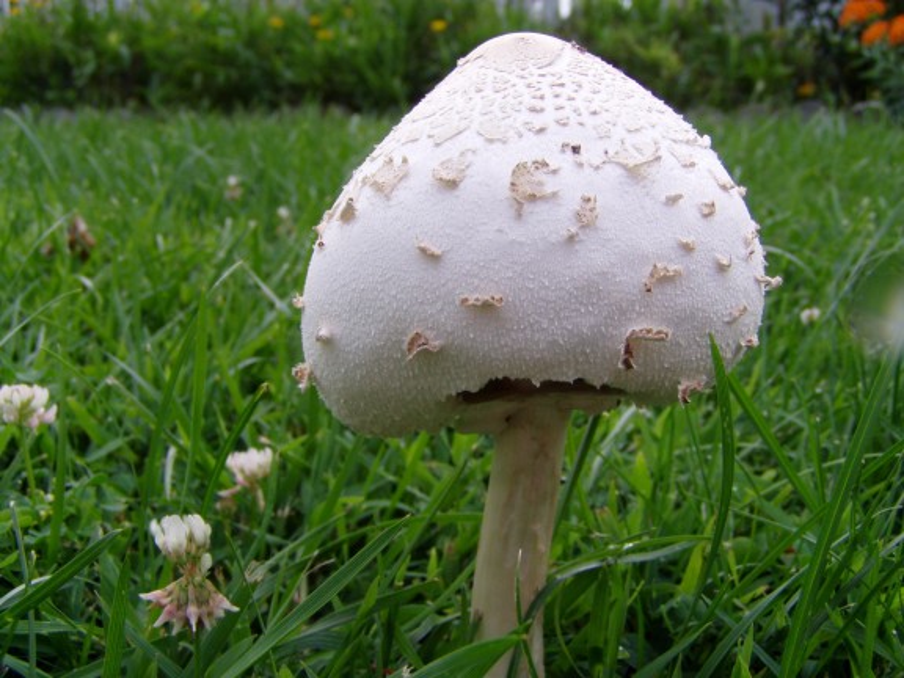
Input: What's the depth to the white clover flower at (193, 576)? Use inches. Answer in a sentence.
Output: The white clover flower at (193, 576) sits 11.6 in from the camera.
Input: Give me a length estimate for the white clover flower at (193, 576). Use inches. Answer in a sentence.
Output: End to end, the white clover flower at (193, 576) spans about 0.9 in.
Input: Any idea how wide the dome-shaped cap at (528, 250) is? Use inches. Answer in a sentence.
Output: The breadth of the dome-shaped cap at (528, 250) is about 3.5 in.
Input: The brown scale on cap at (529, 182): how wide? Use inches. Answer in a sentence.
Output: From the image, the width of the brown scale on cap at (529, 182) is estimated at 0.4 in.
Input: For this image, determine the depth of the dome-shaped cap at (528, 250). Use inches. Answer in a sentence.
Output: The photo places the dome-shaped cap at (528, 250) at a depth of 11.1 in.
